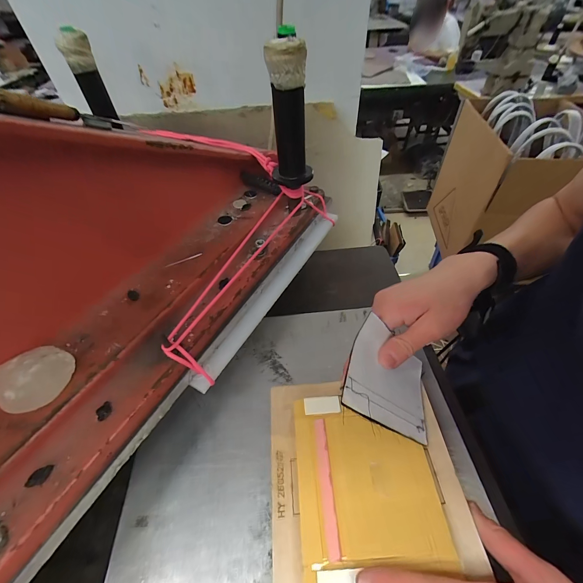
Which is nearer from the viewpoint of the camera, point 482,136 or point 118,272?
point 118,272

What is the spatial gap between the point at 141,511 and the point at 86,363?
14.3cm

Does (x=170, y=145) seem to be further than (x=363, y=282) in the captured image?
No

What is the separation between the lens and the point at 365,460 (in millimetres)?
252

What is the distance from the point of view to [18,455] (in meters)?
0.190

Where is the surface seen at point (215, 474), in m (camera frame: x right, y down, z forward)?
(-0.072, 0.174, 0.277)

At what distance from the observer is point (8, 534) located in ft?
0.585

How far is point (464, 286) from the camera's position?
0.271m

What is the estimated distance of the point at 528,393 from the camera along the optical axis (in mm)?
309

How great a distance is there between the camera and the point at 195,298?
0.951 feet

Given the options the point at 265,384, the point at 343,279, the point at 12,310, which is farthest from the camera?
the point at 343,279

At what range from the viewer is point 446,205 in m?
1.467

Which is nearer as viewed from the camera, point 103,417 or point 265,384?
point 103,417

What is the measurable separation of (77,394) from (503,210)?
132.0cm

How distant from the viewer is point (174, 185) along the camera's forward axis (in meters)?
0.297

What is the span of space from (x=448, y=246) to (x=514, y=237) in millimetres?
1272

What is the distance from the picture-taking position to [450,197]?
1437 millimetres

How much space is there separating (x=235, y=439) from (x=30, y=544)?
15.6 cm

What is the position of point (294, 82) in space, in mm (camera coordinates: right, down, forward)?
(3, -199, 277)

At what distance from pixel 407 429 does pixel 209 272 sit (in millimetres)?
240

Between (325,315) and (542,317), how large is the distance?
0.757ft

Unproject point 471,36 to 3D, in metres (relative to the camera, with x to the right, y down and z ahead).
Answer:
(1.086, -1.542, 1.761)

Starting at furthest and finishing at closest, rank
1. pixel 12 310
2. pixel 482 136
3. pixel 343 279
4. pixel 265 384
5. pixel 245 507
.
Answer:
pixel 482 136 → pixel 343 279 → pixel 265 384 → pixel 245 507 → pixel 12 310
